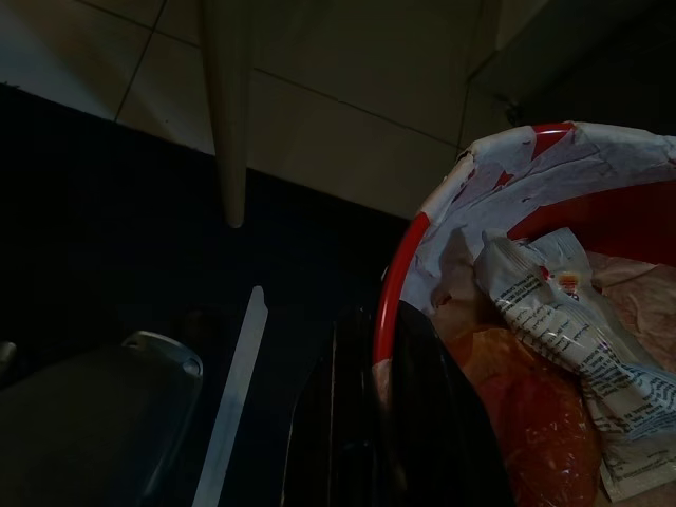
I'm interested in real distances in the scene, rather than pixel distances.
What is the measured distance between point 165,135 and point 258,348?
0.37 m

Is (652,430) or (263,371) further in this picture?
(263,371)

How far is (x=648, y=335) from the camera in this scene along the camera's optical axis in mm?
154

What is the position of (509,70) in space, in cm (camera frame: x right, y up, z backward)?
(33.2, 34.9, -82.4)

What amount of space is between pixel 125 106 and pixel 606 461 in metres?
0.74

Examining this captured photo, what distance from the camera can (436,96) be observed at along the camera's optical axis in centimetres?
84.6

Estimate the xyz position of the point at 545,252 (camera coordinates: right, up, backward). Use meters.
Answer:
(0.075, -0.001, -0.154)

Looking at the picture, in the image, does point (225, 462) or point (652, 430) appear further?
point (225, 462)

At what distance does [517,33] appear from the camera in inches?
29.55

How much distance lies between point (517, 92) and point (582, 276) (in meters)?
0.83

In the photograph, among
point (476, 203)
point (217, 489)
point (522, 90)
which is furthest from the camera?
point (522, 90)

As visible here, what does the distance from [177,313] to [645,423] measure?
1.946 ft

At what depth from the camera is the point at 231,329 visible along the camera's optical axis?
0.64 meters

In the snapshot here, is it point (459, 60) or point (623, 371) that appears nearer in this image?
point (623, 371)

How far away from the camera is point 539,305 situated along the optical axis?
0.14 metres

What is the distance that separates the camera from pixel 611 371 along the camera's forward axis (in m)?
0.13

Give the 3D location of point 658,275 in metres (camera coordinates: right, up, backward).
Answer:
(0.123, -0.010, -0.163)

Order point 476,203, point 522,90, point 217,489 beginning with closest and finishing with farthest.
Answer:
point 476,203 < point 217,489 < point 522,90

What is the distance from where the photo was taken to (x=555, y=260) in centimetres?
15.5

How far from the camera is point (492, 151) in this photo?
0.11 meters

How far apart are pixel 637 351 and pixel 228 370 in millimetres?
569

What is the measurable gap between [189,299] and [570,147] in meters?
0.59

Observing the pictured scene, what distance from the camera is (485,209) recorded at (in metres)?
0.13
